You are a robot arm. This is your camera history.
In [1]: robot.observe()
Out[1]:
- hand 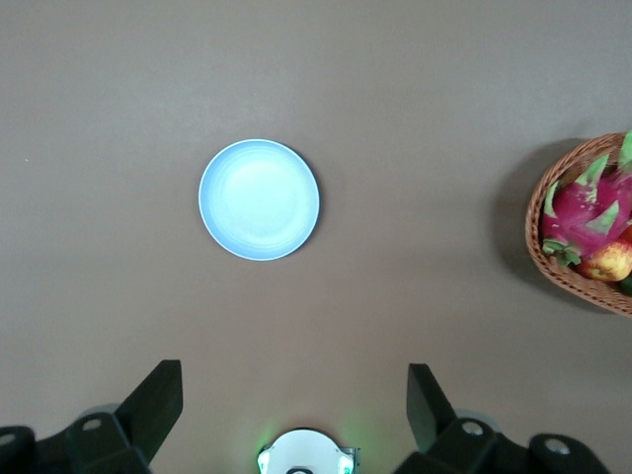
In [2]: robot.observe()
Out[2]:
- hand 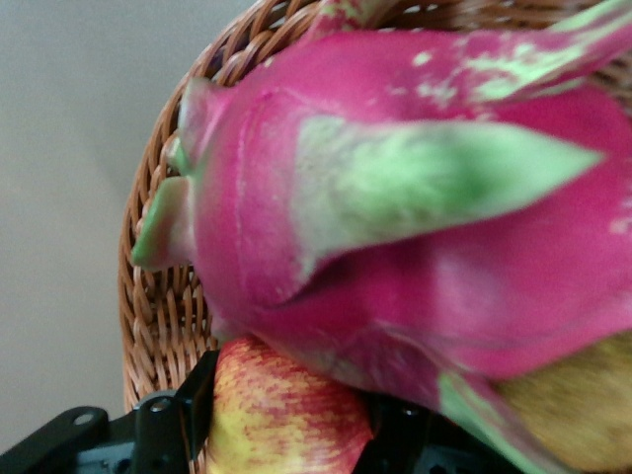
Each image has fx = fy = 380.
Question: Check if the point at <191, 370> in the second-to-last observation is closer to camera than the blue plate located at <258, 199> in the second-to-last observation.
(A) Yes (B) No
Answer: B

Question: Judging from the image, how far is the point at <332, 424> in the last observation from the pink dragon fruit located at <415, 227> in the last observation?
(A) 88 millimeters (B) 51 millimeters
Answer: A

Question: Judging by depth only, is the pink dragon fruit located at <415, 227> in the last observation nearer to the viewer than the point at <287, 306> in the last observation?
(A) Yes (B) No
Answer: A

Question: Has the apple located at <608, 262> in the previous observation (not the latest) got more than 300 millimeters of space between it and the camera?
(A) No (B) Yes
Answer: B

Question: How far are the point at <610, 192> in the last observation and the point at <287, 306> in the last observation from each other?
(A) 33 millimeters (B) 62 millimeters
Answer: B

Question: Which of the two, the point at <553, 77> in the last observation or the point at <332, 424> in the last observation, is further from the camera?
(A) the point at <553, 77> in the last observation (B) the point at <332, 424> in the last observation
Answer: B

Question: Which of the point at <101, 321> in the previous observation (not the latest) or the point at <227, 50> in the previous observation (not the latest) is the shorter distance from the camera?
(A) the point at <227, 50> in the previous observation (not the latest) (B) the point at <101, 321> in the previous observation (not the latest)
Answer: A

